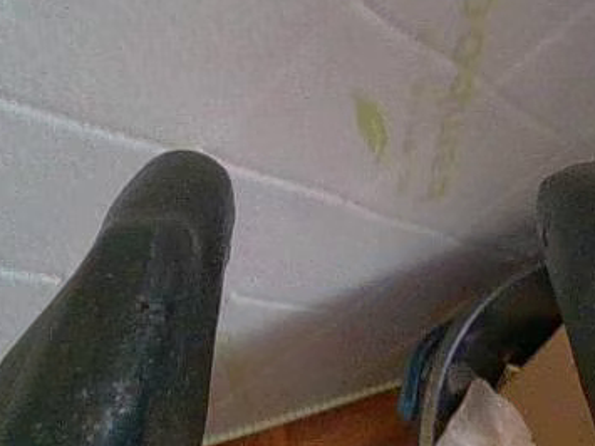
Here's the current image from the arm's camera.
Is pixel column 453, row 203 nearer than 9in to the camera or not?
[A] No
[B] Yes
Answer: A
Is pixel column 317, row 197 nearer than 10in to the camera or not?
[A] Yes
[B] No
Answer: B
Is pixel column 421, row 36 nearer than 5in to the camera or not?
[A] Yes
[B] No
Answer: B
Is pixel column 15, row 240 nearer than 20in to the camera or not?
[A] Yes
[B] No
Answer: A
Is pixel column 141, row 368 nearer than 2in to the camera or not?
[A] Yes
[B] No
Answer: B
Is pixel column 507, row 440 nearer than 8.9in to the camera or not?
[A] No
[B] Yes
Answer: A
